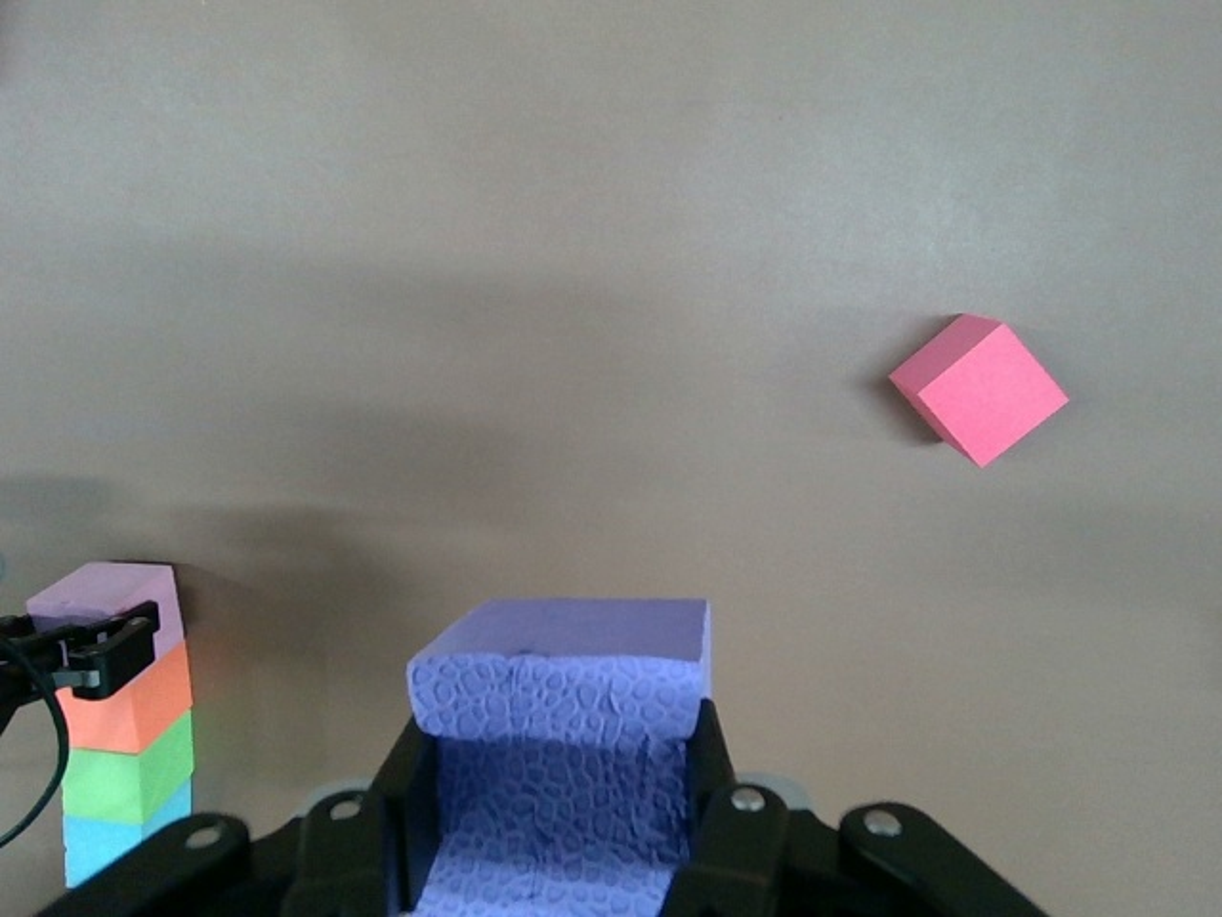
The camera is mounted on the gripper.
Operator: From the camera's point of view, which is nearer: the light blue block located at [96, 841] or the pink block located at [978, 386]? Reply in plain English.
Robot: Pretty sure it's the pink block.
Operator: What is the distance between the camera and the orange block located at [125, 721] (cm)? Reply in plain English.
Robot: 48.8 centimetres, roughly.
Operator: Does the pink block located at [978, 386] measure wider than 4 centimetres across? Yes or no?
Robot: Yes
